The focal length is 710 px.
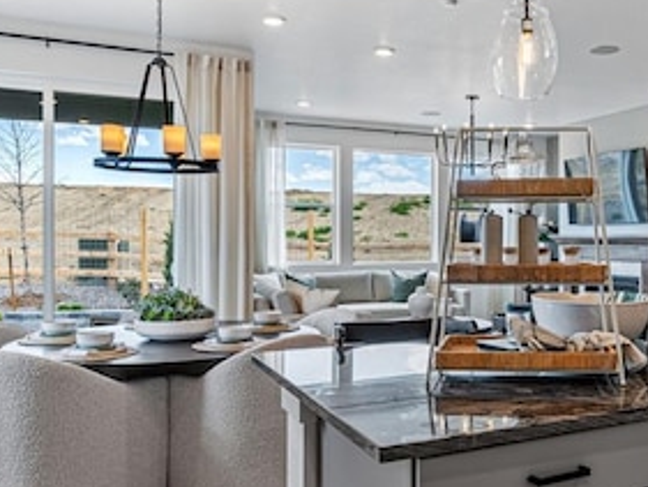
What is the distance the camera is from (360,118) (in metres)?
8.80

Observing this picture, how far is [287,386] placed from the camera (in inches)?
68.8

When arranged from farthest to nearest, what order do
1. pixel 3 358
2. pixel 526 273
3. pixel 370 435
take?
pixel 3 358, pixel 526 273, pixel 370 435

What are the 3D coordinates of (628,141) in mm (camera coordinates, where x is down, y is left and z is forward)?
(-1171, -3452, 7659)

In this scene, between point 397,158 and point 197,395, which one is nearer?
point 197,395

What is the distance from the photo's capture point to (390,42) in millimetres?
5415

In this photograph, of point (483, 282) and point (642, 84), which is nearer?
point (483, 282)

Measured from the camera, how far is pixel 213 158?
420 cm

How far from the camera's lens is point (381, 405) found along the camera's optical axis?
57.4 inches

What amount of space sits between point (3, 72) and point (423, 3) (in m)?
2.94

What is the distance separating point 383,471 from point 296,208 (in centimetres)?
758

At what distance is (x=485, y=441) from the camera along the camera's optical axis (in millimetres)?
1206

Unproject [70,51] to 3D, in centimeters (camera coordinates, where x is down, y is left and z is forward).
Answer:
(-133, 171, 560)

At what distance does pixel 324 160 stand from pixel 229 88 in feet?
11.0

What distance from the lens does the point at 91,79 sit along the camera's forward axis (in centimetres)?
564

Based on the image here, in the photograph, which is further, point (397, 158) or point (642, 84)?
point (397, 158)

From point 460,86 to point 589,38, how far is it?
6.24 feet

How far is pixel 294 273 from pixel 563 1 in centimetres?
508

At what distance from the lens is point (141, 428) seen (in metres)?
3.21

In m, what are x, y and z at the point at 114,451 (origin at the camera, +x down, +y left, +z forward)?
(0.83, 0.80, 3.07)

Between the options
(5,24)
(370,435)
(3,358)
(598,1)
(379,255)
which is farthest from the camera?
(379,255)

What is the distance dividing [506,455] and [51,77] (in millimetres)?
5081

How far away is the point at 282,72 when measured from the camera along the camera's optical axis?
659 centimetres
